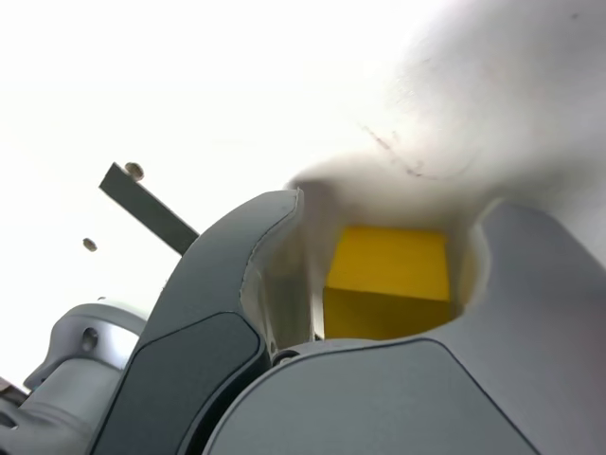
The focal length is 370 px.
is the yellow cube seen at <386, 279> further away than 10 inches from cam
No
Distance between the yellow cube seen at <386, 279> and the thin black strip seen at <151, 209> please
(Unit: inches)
4.6 inches
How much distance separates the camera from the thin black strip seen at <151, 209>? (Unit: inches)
6.9 inches
